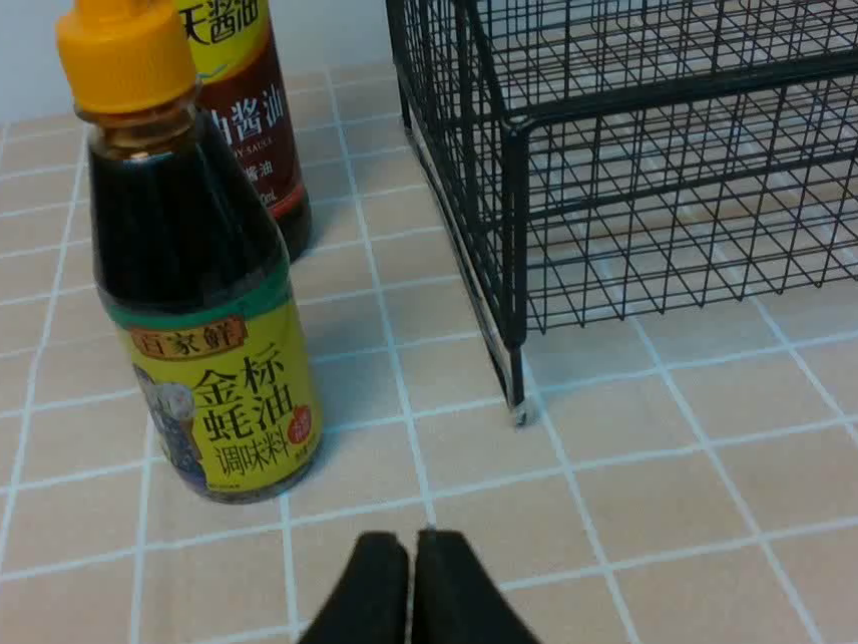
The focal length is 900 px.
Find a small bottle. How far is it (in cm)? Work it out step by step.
Pixel: (189, 247)
Edge pixels: (95, 265), (277, 226)
Span in the image = sqrt((277 - 95)^2 + (265 - 226)^2) = 186 px
True span: about 5.0 cm
Depth = focal length * true span / span in the image = 900 * 5.0 / 186 = 24.2 cm
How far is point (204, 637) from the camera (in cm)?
27.0
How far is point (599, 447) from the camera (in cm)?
31.3
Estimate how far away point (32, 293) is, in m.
0.41
